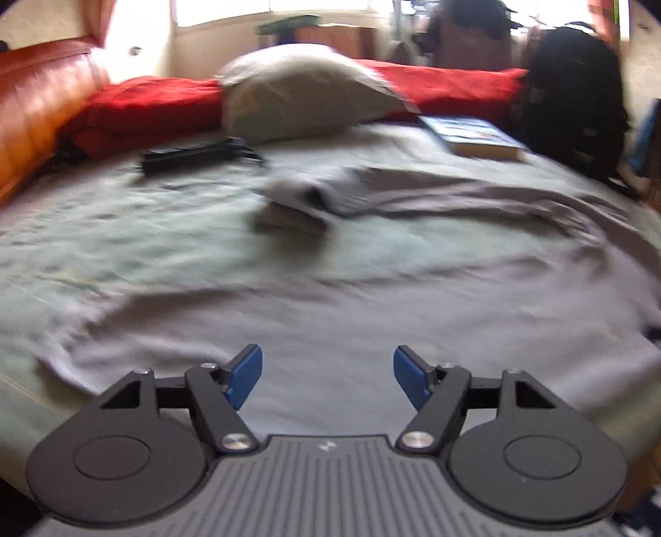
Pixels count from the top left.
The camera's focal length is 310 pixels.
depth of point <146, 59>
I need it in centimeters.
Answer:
136.2 cm
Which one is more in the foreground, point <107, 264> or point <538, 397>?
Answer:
point <538, 397>
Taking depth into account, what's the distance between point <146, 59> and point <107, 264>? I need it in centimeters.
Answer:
201.0 cm
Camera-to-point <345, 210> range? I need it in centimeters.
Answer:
33.6 cm
